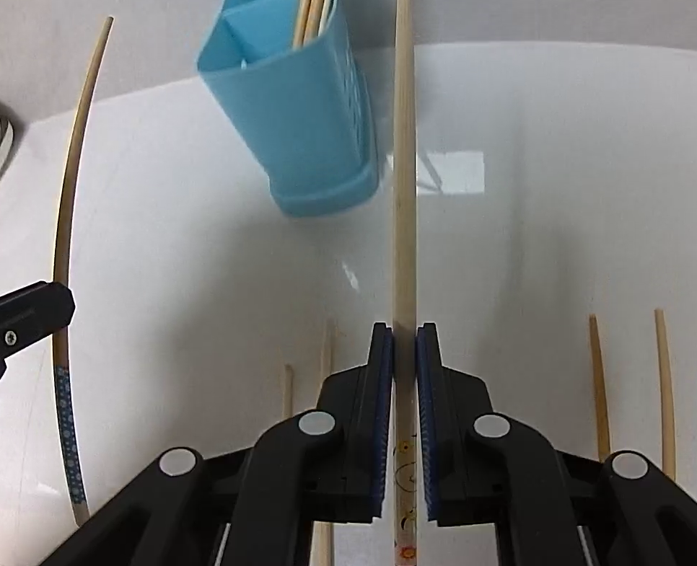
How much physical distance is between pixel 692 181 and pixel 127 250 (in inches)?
17.61

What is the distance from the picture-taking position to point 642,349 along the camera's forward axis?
0.214m

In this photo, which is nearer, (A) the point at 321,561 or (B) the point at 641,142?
(A) the point at 321,561

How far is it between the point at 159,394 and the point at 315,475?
0.243m

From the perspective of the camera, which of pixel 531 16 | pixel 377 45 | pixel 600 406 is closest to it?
pixel 600 406

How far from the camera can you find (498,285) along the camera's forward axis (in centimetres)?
25.6

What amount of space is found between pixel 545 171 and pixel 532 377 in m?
0.145

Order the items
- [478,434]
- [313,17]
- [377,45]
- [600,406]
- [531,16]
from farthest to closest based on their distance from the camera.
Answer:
[377,45] → [531,16] → [313,17] → [600,406] → [478,434]

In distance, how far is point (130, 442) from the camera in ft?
0.885

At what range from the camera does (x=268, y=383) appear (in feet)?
0.874

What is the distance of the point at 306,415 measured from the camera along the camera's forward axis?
3.39 inches

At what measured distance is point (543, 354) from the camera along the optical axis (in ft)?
0.760

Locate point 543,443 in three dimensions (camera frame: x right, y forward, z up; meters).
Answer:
(0.035, 0.073, -0.031)

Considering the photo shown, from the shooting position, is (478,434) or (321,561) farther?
(321,561)

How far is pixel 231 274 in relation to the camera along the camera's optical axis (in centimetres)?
31.0

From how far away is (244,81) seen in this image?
0.203m

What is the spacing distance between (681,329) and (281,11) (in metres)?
0.321

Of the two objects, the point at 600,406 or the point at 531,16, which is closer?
the point at 600,406

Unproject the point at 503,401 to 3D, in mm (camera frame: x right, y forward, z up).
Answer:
(82, 227, -66)

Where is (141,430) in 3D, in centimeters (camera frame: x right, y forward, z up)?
(-14.2, 27.2, -10.3)

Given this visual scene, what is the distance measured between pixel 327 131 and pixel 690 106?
300mm

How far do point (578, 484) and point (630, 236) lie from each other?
23.2 centimetres

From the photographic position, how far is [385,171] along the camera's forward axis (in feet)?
1.032
